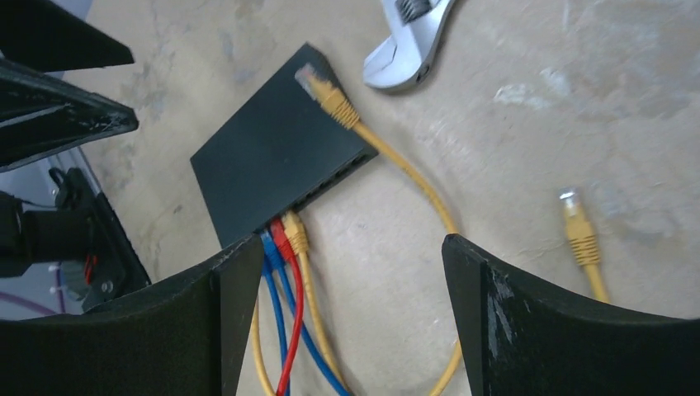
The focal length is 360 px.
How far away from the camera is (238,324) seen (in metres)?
0.115

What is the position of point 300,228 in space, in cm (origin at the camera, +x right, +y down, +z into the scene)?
(-4.4, 2.0, 28.2)

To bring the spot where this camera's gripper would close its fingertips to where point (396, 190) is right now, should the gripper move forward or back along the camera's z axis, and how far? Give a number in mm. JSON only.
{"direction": "forward", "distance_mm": 108}

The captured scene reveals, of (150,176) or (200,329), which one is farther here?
(150,176)

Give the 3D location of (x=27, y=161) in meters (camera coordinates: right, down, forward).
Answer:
(-0.187, -0.024, 0.201)

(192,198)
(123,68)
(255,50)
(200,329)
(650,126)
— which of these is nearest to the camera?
(200,329)

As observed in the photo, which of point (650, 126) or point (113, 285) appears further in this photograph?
point (113, 285)

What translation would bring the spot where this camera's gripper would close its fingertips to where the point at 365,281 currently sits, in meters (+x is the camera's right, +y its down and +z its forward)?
(0.008, 0.032, 0.118)

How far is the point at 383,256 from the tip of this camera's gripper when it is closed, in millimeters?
114

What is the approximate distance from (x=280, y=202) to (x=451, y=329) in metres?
0.153

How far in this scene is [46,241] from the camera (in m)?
0.400

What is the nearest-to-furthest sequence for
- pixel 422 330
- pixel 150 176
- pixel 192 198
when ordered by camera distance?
1. pixel 422 330
2. pixel 192 198
3. pixel 150 176

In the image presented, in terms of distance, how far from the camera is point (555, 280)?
0.670ft

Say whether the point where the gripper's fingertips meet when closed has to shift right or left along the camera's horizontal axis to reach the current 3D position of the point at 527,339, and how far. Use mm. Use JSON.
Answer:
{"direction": "right", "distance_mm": 39}

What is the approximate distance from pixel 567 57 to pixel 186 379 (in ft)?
0.778

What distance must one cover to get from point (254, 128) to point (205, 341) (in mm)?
229

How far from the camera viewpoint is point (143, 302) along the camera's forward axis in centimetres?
7.8

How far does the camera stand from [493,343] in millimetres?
96

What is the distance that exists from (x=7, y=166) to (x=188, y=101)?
7.97 inches

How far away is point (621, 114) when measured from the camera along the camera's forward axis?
0.191m

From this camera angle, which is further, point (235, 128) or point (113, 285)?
point (113, 285)

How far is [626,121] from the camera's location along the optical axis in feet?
0.622

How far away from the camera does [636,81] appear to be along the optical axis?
7.39 inches

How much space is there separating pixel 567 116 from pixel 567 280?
0.307 ft

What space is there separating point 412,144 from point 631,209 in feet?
0.430

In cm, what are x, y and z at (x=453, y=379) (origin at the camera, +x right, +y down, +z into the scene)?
(6.3, 11.5, 23.2)

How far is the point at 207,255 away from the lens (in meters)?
0.356
